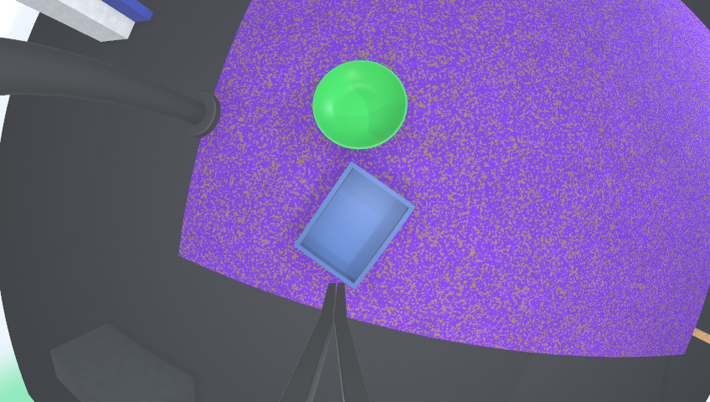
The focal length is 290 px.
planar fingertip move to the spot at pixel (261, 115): 16 cm to the left; 9 cm up
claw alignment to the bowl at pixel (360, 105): 2 cm to the right; 10 cm up
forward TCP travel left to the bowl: 36 cm
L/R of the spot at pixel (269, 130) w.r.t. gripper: Left
